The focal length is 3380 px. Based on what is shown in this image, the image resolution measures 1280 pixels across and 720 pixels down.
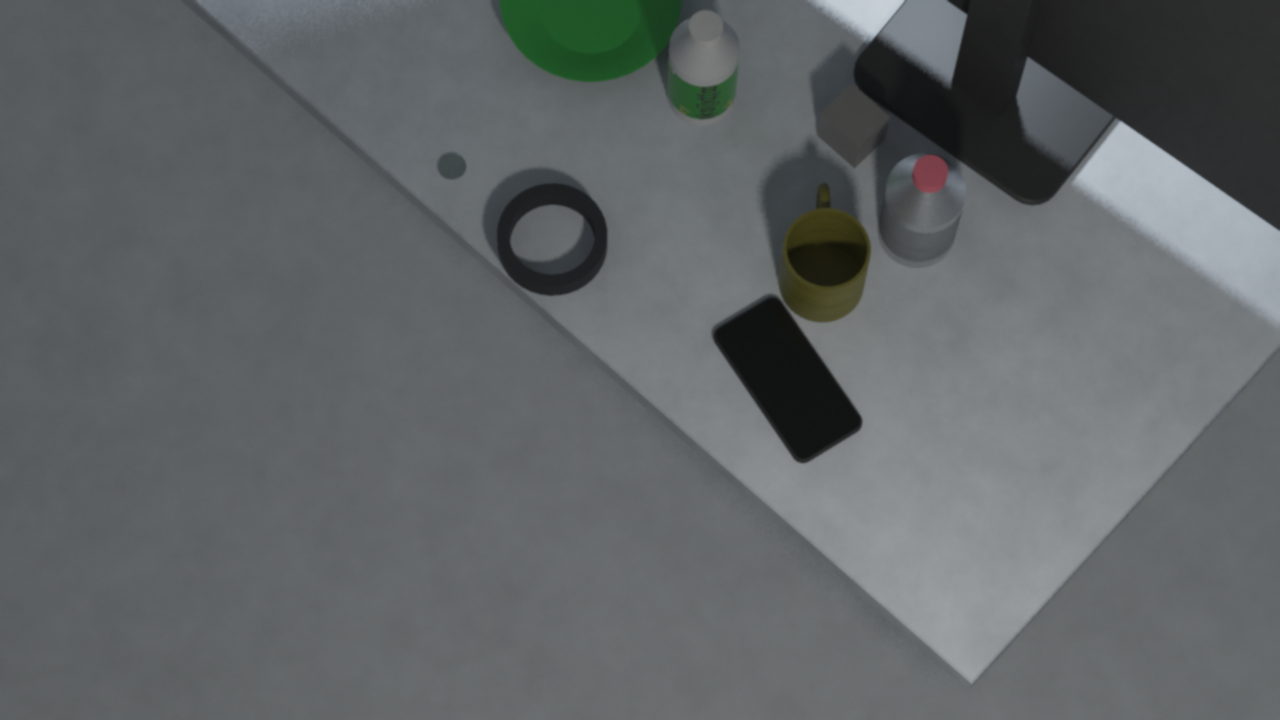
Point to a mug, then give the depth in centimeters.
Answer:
(824, 262), 301.9 centimeters

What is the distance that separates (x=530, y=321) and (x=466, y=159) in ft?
2.203

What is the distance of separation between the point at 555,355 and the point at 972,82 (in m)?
0.802

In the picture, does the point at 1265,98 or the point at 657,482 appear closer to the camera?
the point at 1265,98

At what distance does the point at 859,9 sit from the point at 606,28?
0.234 m

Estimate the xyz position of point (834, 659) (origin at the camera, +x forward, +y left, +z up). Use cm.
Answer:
(358.6, -20.6, -31.8)

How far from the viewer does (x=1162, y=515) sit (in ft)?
11.949

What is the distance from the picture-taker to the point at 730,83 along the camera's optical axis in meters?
3.005

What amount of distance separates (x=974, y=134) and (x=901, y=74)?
0.087m

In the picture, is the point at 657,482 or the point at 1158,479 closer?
the point at 1158,479

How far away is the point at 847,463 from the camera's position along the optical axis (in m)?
2.961

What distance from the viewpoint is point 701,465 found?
3.656 m

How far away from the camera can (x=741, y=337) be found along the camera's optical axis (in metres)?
2.990

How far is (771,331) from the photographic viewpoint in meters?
2.992

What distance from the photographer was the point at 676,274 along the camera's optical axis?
3.018 m

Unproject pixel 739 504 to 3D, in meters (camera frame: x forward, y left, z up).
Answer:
(3.642, -0.107, -0.156)

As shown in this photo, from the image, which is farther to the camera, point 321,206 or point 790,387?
point 321,206

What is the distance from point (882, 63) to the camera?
121.17 inches
